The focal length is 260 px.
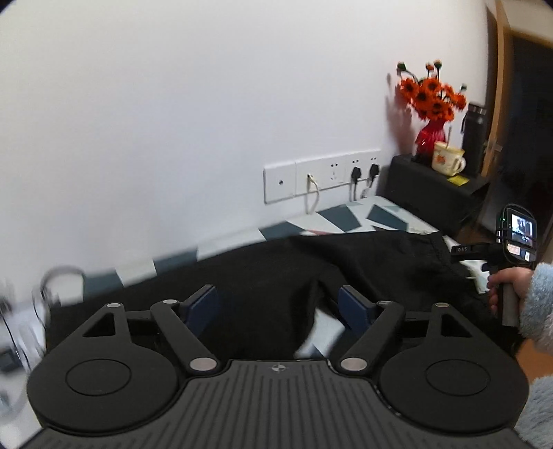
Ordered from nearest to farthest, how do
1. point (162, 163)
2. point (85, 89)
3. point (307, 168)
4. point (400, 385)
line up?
1. point (400, 385)
2. point (85, 89)
3. point (162, 163)
4. point (307, 168)

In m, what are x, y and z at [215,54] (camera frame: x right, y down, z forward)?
(-0.118, -0.315, 0.382)

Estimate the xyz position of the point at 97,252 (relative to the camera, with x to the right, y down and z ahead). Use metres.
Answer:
(-0.378, 0.055, 0.431)

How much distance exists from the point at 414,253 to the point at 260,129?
45.4 centimetres

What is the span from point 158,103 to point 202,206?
230 mm

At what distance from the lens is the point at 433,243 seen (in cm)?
57.1

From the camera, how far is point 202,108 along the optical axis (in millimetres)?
424

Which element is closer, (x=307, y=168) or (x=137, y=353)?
(x=137, y=353)

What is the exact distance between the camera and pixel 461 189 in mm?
564

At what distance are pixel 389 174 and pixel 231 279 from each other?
0.605 metres

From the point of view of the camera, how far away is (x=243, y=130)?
1.590ft

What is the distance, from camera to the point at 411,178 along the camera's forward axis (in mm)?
703

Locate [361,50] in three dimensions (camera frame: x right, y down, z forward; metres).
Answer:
(0.209, -0.449, 0.515)

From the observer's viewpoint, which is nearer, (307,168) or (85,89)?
(85,89)

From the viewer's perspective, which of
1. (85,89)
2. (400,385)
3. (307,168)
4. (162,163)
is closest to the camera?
(400,385)

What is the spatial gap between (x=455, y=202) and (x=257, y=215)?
1.772 feet

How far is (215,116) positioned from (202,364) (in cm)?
46.7

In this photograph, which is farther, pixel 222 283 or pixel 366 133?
pixel 366 133

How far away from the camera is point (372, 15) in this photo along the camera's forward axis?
0.476m

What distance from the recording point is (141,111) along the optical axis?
36.9cm

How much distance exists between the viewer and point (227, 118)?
0.457 m

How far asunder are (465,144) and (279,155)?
1.943ft

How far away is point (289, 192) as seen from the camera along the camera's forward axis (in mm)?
605
